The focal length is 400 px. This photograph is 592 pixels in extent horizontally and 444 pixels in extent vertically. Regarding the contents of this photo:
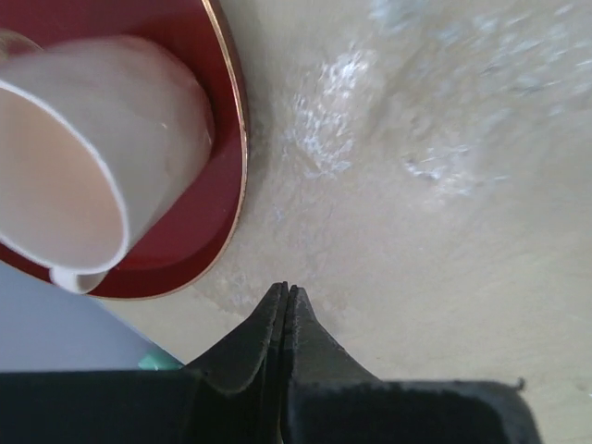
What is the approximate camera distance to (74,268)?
181mm

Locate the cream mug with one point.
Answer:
[68, 139]

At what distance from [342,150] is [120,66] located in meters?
0.111

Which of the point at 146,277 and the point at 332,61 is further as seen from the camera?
the point at 146,277

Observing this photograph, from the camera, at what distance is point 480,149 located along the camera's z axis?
0.190 metres

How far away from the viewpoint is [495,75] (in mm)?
170

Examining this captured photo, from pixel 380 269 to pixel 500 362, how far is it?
0.365 feet

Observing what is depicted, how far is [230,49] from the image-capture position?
18.1 centimetres

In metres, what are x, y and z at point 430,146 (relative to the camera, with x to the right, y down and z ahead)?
(0.067, -0.038, 0.197)

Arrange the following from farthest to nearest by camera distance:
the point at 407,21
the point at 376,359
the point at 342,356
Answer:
1. the point at 376,359
2. the point at 407,21
3. the point at 342,356

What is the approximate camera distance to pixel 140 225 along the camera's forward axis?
0.541 feet

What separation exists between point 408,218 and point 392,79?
0.079 meters

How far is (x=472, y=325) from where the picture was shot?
255mm

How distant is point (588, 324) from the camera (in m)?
0.229

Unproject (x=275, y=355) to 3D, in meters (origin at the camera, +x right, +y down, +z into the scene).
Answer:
(-0.004, 0.028, 0.082)

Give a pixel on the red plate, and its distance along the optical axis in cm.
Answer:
[222, 198], 24.9 cm

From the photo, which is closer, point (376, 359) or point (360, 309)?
point (360, 309)

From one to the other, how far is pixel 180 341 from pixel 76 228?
21.0 cm

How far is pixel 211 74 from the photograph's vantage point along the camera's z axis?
0.202 metres
